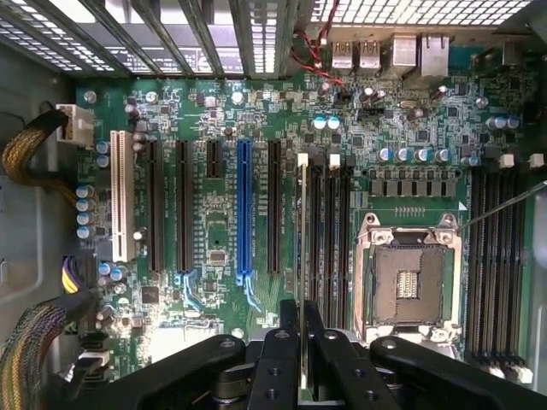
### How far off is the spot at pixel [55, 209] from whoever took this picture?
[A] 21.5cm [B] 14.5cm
[A] 21.5cm

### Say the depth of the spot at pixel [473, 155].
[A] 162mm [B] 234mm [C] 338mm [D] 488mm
[B] 234mm

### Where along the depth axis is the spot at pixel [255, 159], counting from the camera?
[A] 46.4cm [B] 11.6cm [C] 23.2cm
[C] 23.2cm

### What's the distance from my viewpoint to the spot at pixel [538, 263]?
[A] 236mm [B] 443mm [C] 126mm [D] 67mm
[A] 236mm

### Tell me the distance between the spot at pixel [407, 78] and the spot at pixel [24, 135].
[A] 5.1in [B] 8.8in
[B] 8.8in

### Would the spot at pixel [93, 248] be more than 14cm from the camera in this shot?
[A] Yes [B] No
[A] Yes

